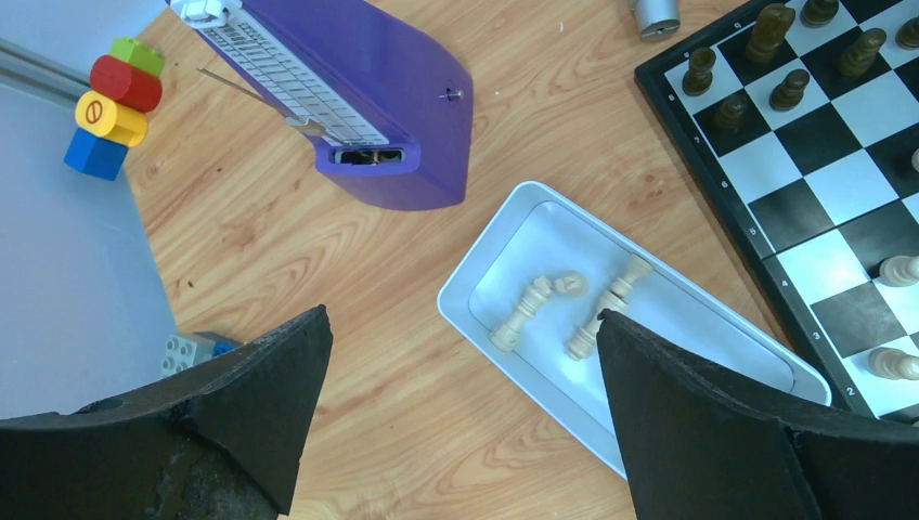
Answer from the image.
Determine whether the white tray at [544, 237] or the chessboard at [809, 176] is closer to the gripper's fingertip.
white tray
Quick check: fingertips to the purple metronome, along the approach axis, how far, in cm?
14.6
How far do I need to slide sideways to line up with the purple metronome, in cm? Count right as positive.
-5.2
What's the straight-line gap from fingertip to the dark pawn at [697, 78], in cm?
21.6
